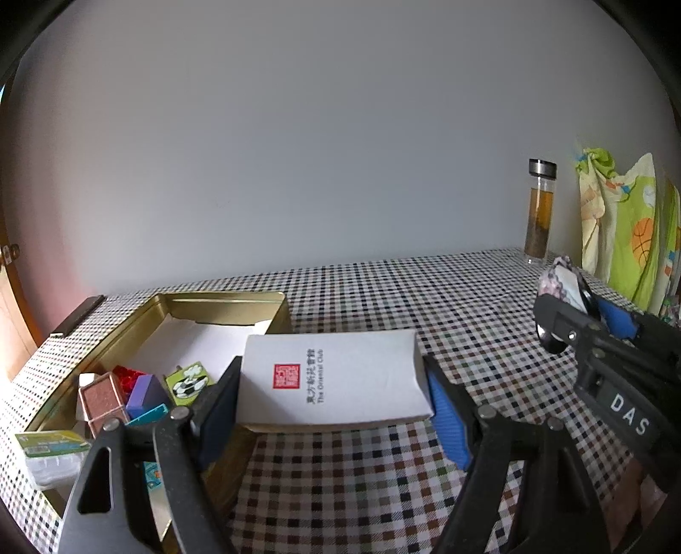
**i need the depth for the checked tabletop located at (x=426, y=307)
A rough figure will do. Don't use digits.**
Thirty-one centimetres.

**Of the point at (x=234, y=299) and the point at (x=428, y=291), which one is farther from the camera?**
The point at (x=428, y=291).

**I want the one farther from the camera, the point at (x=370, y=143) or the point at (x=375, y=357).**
The point at (x=370, y=143).

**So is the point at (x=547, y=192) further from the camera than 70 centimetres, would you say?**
No.

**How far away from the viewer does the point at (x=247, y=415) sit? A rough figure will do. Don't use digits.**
Nine centimetres.

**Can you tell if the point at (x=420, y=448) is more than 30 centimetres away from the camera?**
No.

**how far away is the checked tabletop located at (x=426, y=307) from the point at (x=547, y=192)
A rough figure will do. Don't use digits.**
Thirty-six centimetres.

